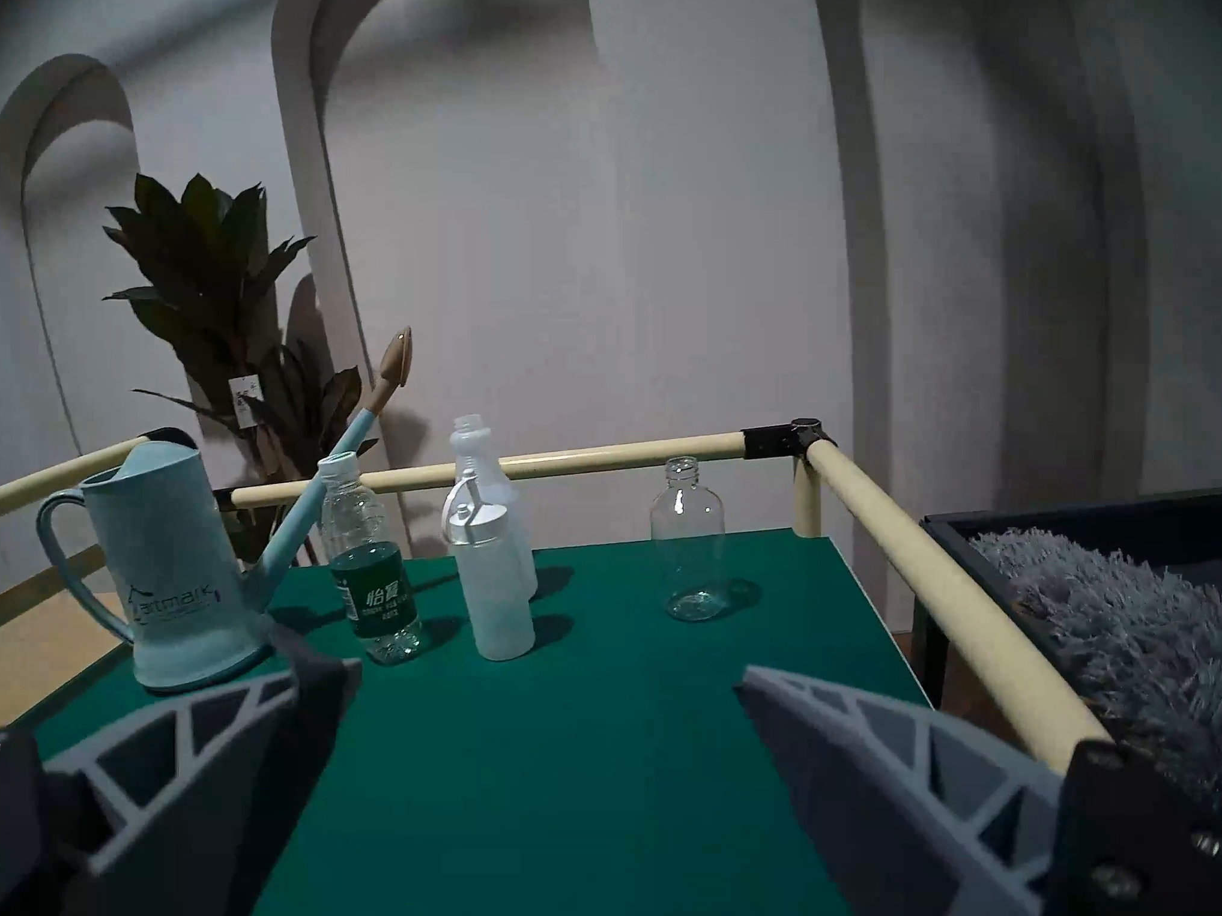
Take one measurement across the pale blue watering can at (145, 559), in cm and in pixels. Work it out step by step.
True size ≈ 23.1 cm
Edge pixels: (37, 529), (273, 595)
Apparent size = √((273 - 37)² + (595 - 529)²) = 245 px
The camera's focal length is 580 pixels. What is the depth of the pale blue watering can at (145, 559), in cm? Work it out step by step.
Distance from the camera = focal length × true size / apparent size = 580 × 23.1 / 245 = 54.7 cm
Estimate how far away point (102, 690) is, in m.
0.532
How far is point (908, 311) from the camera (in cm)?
145.0
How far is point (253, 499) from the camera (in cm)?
73.6
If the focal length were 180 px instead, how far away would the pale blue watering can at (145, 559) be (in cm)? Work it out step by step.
Distance from the camera = focal length × true size / apparent size = 180 × 23.1 / 245 = 17.0 cm
